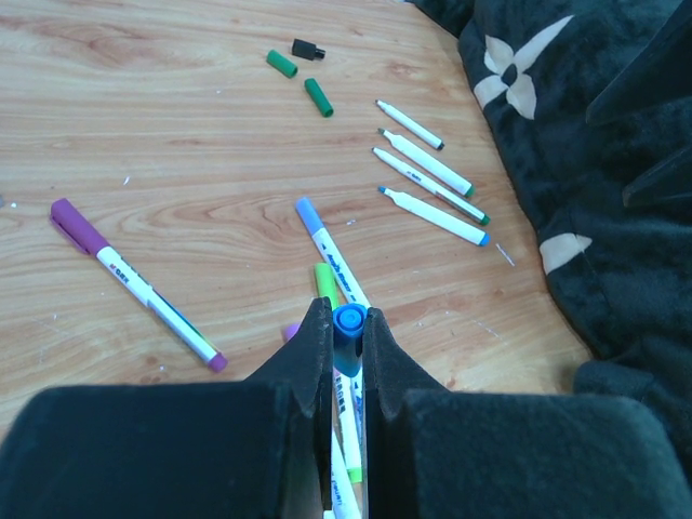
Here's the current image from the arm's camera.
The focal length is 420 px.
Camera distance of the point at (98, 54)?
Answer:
13.1 inches
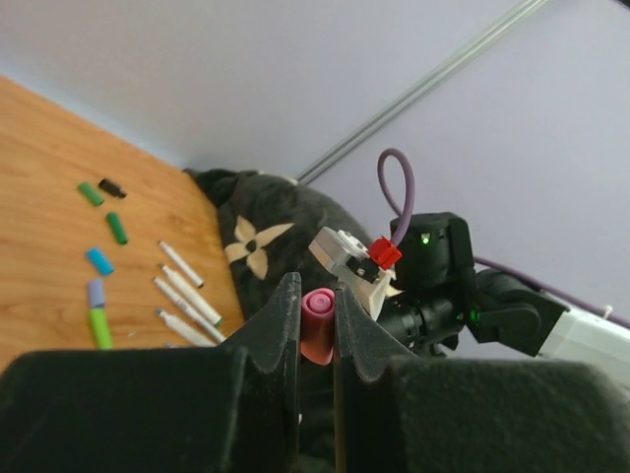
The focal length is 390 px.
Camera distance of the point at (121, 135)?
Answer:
24.8 inches
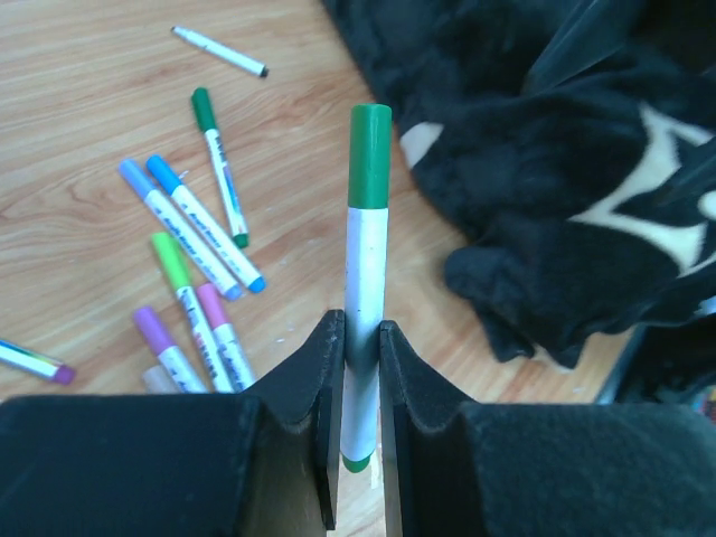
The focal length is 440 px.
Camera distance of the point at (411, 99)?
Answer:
15.8 inches
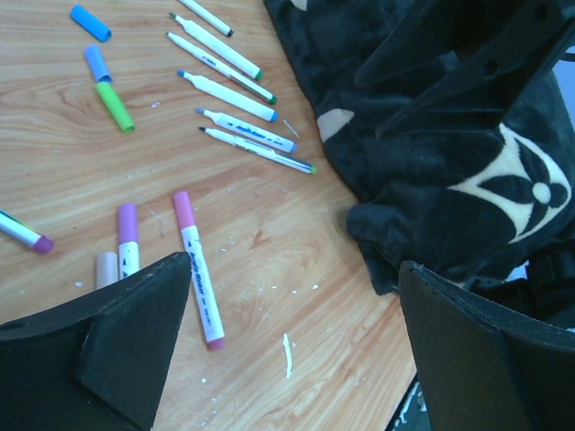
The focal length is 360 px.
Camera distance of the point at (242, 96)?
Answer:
14.7 inches
